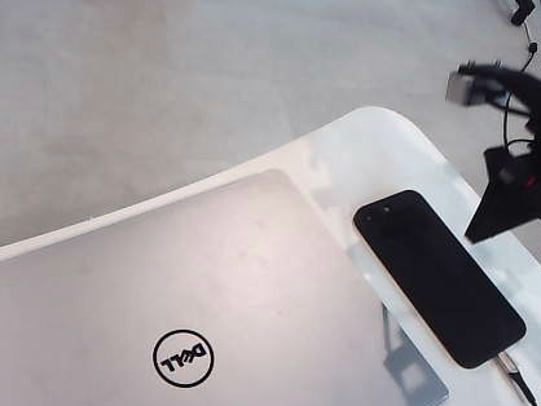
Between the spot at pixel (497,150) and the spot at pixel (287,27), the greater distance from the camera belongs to the spot at pixel (287,27).
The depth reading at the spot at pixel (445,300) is 0.48m.
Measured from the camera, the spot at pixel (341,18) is 1.98m away.
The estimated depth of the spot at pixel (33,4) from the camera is 1.59m.
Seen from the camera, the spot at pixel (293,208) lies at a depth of 0.49m.
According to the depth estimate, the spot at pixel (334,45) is 1.88m from the camera.
